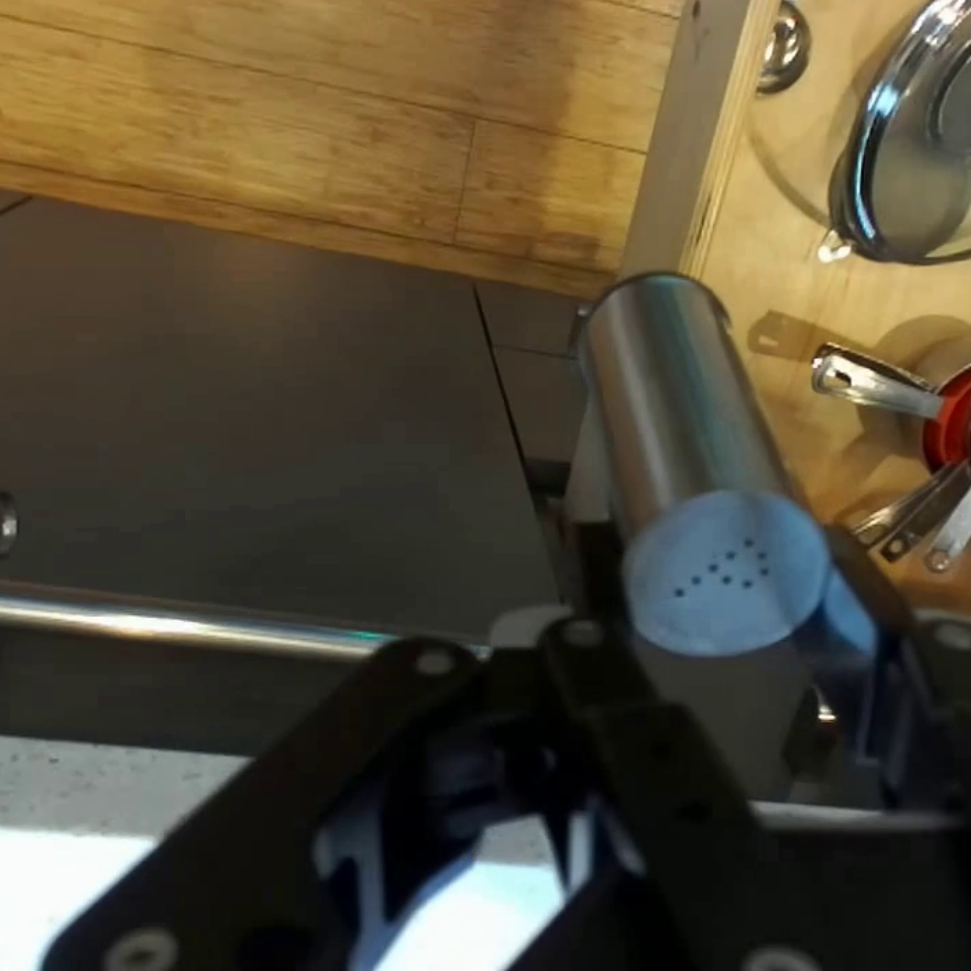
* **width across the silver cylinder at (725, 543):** 1.0 in
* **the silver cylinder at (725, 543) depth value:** 5.8 in
